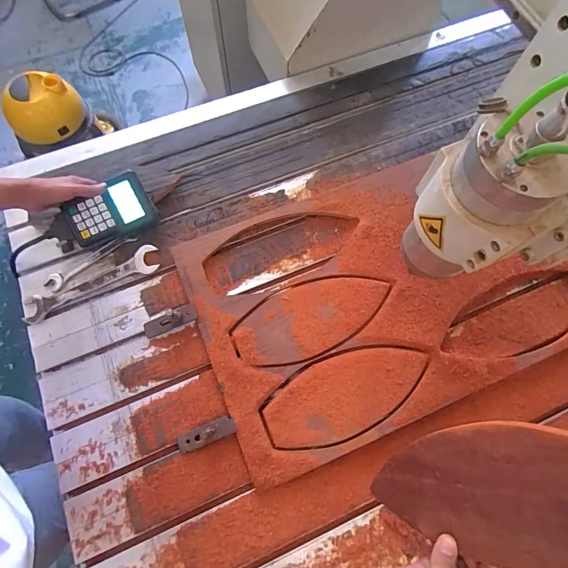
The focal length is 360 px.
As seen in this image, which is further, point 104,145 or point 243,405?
point 104,145

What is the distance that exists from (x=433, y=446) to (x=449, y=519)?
0.230 feet

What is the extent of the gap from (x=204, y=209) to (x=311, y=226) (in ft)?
0.727

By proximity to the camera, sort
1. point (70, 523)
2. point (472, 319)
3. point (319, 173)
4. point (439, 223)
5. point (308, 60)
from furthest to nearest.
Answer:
point (308, 60), point (319, 173), point (472, 319), point (70, 523), point (439, 223)

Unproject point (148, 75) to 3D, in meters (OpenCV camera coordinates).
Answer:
(-0.688, -1.063, 1.838)

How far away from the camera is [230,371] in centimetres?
60.3

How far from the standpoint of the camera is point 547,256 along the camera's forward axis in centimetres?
42.3

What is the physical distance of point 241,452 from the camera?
575mm

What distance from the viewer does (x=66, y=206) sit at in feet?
2.155

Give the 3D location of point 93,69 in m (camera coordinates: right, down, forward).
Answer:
(-0.961, -1.083, 1.822)

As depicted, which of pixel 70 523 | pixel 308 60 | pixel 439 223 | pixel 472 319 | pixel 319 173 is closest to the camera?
pixel 439 223

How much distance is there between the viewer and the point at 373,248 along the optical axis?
0.685 metres

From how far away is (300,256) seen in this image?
0.700m

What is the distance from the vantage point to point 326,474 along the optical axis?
57.1 centimetres

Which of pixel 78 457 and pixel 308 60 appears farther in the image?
pixel 308 60

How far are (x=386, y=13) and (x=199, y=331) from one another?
785mm

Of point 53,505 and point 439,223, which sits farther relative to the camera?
point 53,505

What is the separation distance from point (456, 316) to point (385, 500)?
13.92 inches

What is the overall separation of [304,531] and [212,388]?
0.853 feet

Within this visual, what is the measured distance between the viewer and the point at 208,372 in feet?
2.050

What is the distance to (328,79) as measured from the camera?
846 millimetres

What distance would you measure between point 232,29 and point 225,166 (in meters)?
0.928

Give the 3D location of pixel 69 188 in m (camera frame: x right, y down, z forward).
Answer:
(-0.358, -0.159, 0.604)
